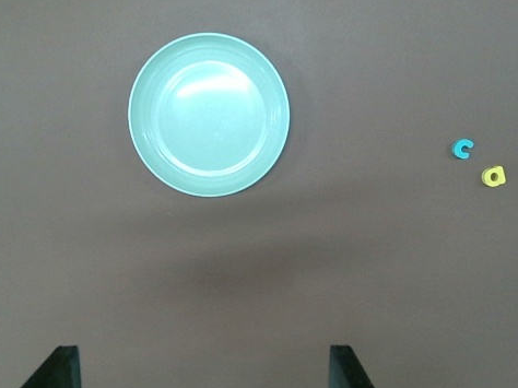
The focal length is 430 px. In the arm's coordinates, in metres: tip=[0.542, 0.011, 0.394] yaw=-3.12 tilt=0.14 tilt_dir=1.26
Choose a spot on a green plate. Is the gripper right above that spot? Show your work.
Green plate: pixel (209, 113)
Spot straight below the gripper: (238, 176)
Error right in the picture ≈ -0.036 m
Error up in the picture ≈ 0.081 m
Picture right, in the arm's axes = (cos(yaw), sin(yaw)) = (cos(-3.12), sin(-3.12)) = (-1.000, -0.022)
Picture up, in the arm's axes = (-sin(yaw), cos(yaw)) = (0.022, -1.000)
Move = error right * picture right + error up * picture up = -0.036 * (-1.000, -0.022) + 0.081 * (0.022, -1.000) = (0.038, -0.080) m
Target = tip + move = (0.542, 0.011) + (0.038, -0.080) = (0.580, -0.069) m
Length of the move = sqrt(0.038^2 + (-0.080)^2) = 0.089 m
Lined up (within 0.02 m)? 0.089 >= 0.02, so no
